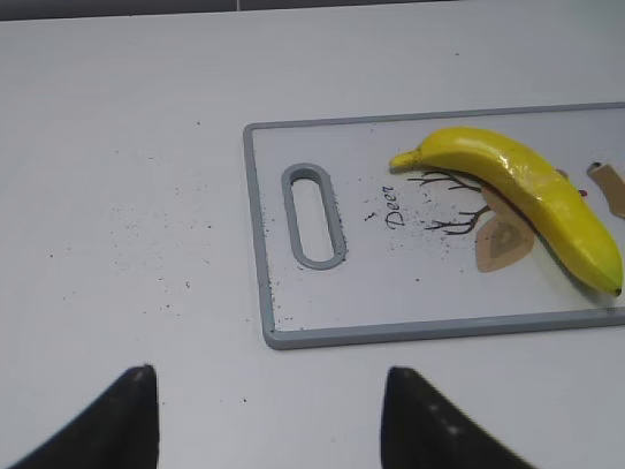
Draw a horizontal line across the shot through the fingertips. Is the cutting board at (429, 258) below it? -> No.
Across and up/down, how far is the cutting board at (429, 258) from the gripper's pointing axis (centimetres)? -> Shift 12.0 centimetres to the right and 7.1 centimetres down.
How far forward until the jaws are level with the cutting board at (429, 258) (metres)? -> The cutting board at (429, 258) is 0.287 metres ahead.
